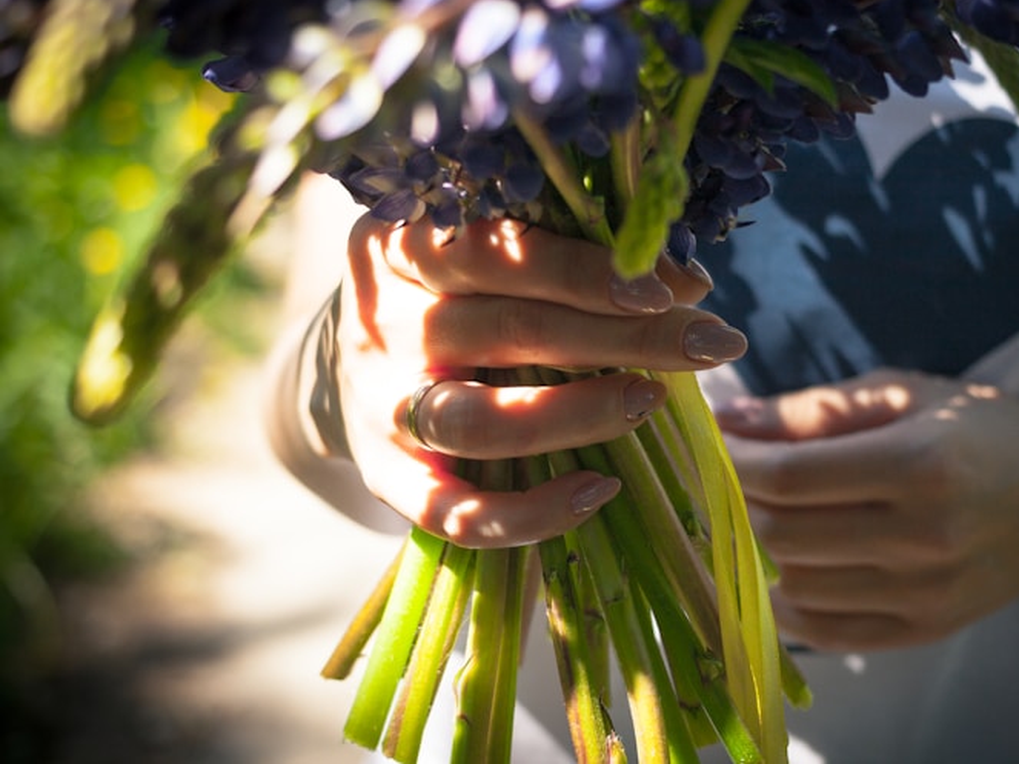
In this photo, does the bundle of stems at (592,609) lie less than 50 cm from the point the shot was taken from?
yes
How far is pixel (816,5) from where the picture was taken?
Roughly 31.2 cm from the viewpoint.
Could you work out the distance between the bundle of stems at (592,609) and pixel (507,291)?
It's about 6.8 cm.
